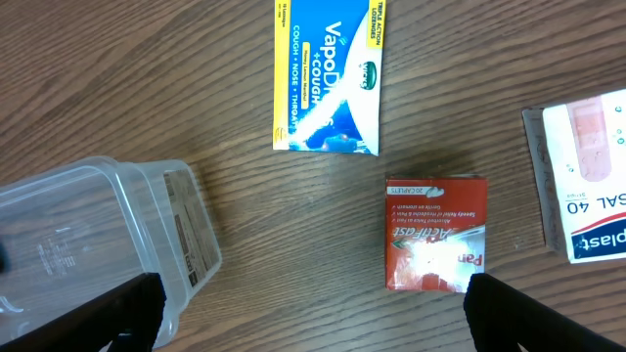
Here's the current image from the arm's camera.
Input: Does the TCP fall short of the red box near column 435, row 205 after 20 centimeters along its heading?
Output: no
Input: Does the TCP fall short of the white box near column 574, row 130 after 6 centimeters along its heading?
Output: yes
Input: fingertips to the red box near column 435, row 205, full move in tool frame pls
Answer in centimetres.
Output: 9.0 centimeters right, 4.4 centimeters down, 12.7 centimeters forward
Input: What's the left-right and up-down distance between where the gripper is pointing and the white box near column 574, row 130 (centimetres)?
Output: 16.9 centimeters right, 1.3 centimeters up
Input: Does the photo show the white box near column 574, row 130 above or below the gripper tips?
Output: above
